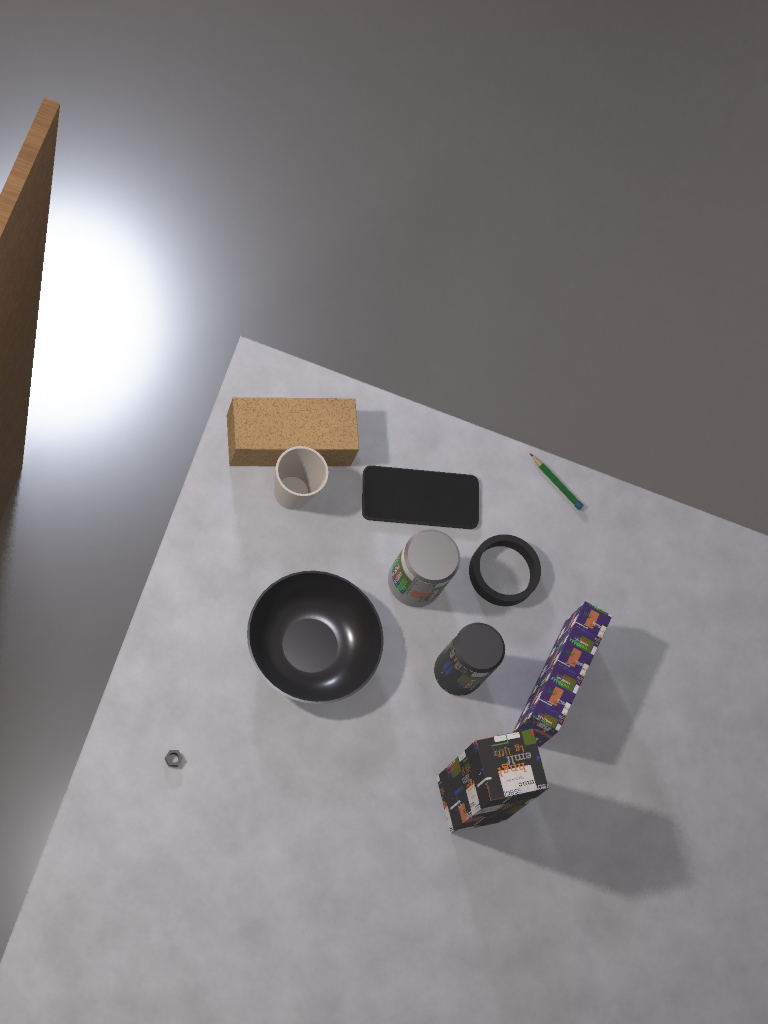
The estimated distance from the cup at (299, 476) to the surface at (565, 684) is 0.45 metres.
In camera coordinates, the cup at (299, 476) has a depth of 2.67 metres.
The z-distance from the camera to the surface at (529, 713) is 2.56 metres.
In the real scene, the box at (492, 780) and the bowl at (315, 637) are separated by 0.35 metres, point to point.
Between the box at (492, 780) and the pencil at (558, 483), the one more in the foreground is the box.
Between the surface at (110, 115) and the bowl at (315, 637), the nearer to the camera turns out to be the bowl at (315, 637).
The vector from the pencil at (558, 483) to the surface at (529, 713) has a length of 0.35 metres.
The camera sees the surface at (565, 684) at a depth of 2.56 metres.
